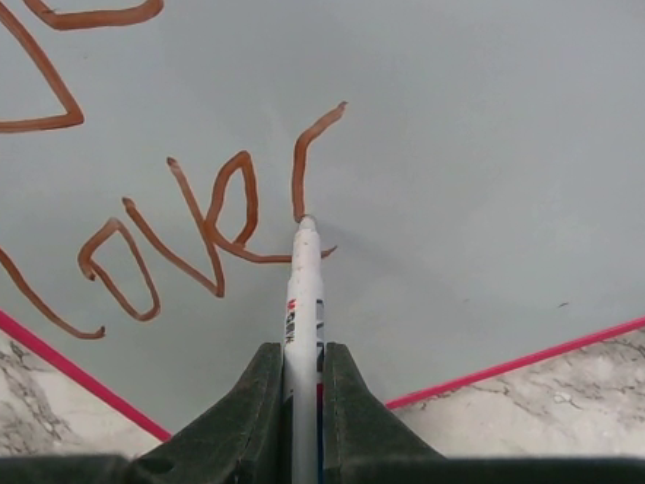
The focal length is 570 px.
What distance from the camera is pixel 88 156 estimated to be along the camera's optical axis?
15.8 cm

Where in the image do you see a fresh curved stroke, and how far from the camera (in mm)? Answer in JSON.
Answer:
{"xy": [299, 162], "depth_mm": 169}

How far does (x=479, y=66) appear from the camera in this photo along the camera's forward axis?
154mm

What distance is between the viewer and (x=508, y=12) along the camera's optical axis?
0.145 m

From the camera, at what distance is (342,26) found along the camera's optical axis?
143 millimetres

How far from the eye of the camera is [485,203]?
0.620ft

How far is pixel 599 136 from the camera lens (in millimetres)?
175

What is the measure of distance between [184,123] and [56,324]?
0.312 ft

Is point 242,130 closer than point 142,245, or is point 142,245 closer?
point 242,130

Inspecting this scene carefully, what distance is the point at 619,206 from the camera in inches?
7.75

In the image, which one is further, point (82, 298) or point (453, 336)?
point (453, 336)

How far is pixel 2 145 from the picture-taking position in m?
0.152

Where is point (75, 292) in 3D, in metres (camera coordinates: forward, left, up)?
(0.192, 0.083, -0.017)

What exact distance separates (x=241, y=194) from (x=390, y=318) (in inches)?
3.33

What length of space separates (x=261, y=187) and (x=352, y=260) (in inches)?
1.78

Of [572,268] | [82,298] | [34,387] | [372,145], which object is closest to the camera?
[372,145]

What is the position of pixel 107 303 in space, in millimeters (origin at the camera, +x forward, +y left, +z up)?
(198, 75, -22)

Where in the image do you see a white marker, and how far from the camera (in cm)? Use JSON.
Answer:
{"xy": [304, 287], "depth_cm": 15.1}

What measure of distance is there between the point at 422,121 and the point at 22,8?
0.335ft
